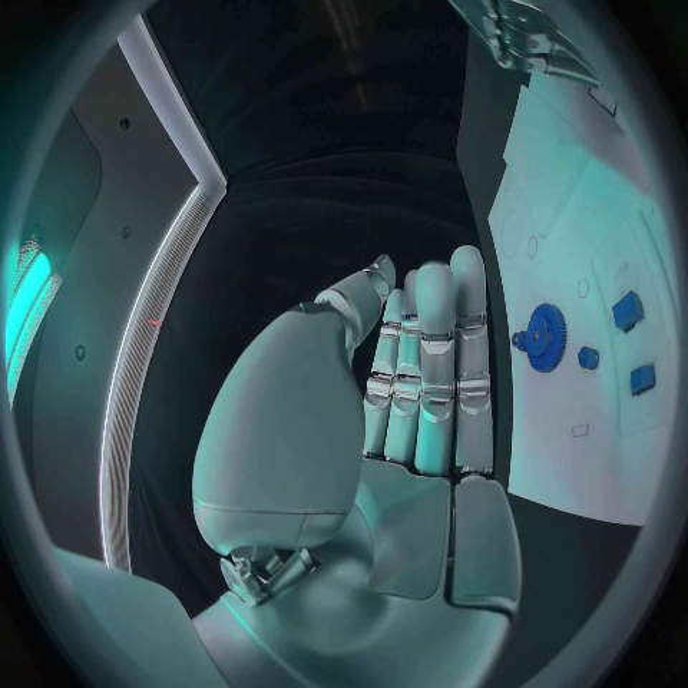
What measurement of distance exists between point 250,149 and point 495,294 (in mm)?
1917

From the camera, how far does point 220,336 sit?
0.79 meters

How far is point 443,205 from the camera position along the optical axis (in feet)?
2.07

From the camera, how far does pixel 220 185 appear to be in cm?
140.8

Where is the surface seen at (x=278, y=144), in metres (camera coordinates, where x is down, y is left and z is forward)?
(-1.213, 0.513, 1.123)

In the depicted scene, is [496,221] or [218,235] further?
[218,235]

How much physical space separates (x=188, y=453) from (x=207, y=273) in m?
0.86

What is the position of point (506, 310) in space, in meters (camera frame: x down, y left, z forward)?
(-0.042, -0.255, 0.244)

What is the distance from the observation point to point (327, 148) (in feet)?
3.32

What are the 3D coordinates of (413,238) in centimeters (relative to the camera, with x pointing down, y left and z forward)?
(-29.7, -23.8, 62.6)

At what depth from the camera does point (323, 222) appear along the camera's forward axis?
2.586 ft

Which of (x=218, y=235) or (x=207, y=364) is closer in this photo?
(x=207, y=364)

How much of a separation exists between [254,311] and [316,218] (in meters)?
0.43

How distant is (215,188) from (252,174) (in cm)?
43.1

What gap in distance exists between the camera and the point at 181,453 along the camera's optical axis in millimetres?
662

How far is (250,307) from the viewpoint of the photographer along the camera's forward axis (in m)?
0.77

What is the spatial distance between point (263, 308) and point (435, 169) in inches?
36.35

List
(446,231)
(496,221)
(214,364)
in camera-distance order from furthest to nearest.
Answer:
(214,364), (446,231), (496,221)

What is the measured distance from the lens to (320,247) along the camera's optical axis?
746mm

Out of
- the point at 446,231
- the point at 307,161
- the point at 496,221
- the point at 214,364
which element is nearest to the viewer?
the point at 496,221

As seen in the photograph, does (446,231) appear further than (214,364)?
No

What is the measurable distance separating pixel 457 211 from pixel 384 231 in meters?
0.30

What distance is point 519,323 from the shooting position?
0.21 meters
